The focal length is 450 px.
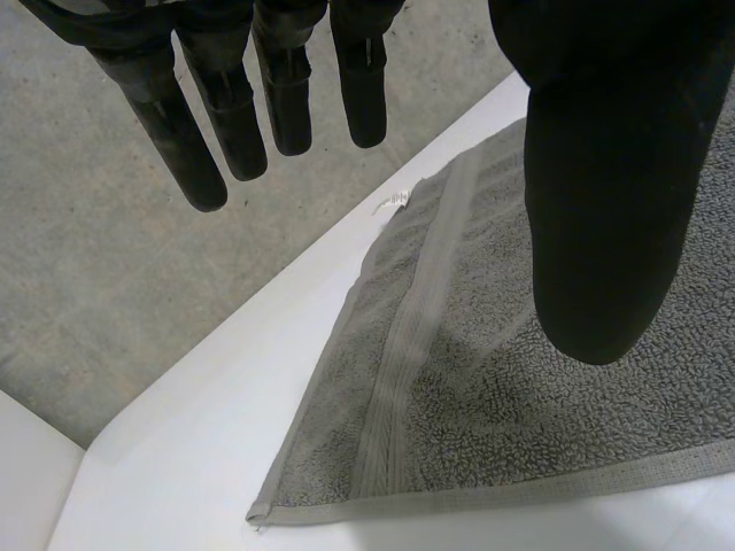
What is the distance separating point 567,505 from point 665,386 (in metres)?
0.054

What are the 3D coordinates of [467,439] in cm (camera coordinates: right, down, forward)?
(4.2, 6.8, 19.2)

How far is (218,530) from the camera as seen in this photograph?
261 millimetres

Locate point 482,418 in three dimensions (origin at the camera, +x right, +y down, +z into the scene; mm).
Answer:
(49, 60, 195)

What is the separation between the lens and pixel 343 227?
598 millimetres

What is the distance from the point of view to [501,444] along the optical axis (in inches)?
7.07

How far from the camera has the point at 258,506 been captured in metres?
0.254

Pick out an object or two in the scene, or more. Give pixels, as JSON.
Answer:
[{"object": "towel", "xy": [482, 380]}]

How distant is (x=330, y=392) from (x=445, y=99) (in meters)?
0.526

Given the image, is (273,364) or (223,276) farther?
(223,276)

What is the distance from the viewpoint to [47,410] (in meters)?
0.547

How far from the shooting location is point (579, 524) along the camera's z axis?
0.464ft

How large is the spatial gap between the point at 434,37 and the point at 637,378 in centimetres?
61.9

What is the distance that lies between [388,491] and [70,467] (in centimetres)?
47.3

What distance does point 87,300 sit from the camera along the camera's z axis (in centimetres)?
54.3

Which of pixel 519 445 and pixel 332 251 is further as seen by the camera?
pixel 332 251

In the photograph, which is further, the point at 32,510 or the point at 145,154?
the point at 145,154

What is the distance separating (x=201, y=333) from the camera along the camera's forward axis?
0.598m
